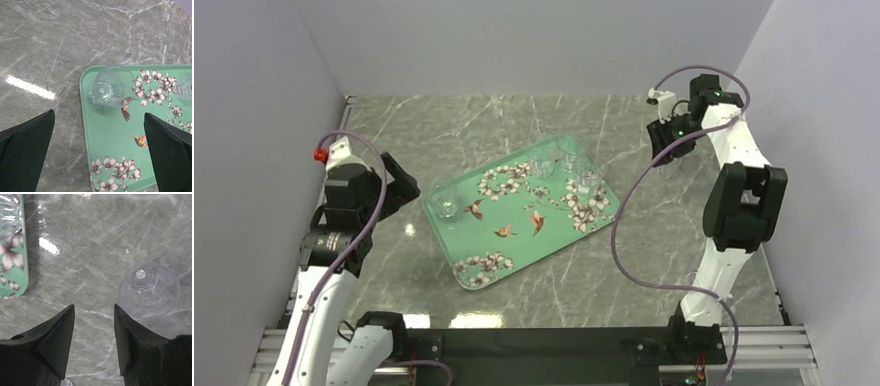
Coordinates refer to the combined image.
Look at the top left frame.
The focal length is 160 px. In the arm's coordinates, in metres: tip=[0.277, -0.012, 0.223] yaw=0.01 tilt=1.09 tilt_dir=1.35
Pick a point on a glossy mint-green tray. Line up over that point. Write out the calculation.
Glossy mint-green tray: pixel (103, 137)
Spot straight below the gripper: (63, 118)
Error right in the picture: about 0.096 m
Error up in the picture: about -0.042 m
Picture right, in the arm's axes = (cos(yaw), sin(yaw)) = (cos(0.01), sin(0.01)) = (1.000, 0.010)
Picture up, in the arm's axes = (-sin(yaw), cos(yaw)) = (-0.010, 1.000)
Move = error right * picture right + error up * picture up = 0.096 * (1.000, 0.010) + (-0.042) * (-0.010, 1.000) = (0.096, -0.041) m
New position = tip + move = (0.277, -0.012) + (0.096, -0.041) = (0.373, -0.053) m
Length of the move = sqrt(0.096^2 + (-0.041)^2) = 0.104 m
Lined up before the move (within 0.02 m)? 0.104 >= 0.02, so no
